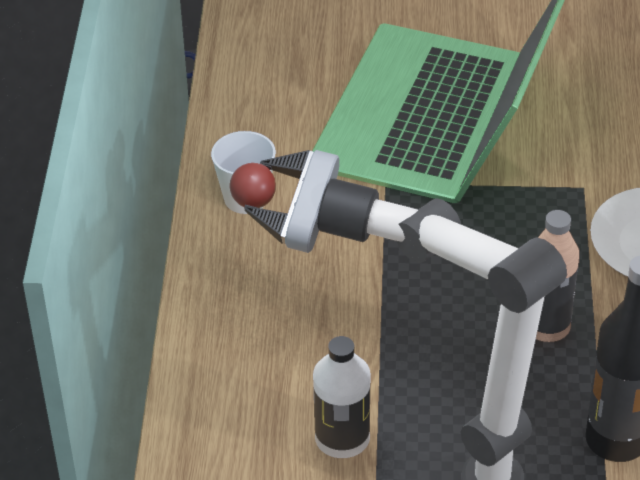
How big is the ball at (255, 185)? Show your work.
Actual size ~ 5.6 cm
Edges: (229, 185), (275, 185)
Size in pixels = 275 - 229 = 46 px
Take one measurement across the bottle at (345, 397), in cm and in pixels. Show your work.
Actual size ~ 6.4 cm
Edges: (314, 397), (369, 397)
Size in pixels = 369 - 314 = 55 px
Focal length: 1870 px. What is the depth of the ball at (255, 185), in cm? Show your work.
Distance from the camera = focal length * actual size / size in pixels = 1870 * 5.6 / 46 = 227.7 cm
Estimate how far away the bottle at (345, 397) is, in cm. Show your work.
Distance from the camera = focal length * actual size / size in pixels = 1870 * 6.4 / 55 = 217.6 cm
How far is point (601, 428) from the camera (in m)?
2.214
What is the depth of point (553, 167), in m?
2.605
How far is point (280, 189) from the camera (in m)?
2.583
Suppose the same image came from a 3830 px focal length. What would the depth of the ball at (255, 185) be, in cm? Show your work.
Distance from the camera = focal length * actual size / size in pixels = 3830 * 5.6 / 46 = 466.3 cm
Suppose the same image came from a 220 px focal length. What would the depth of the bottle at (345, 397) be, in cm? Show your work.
Distance from the camera = focal length * actual size / size in pixels = 220 * 6.4 / 55 = 25.6 cm
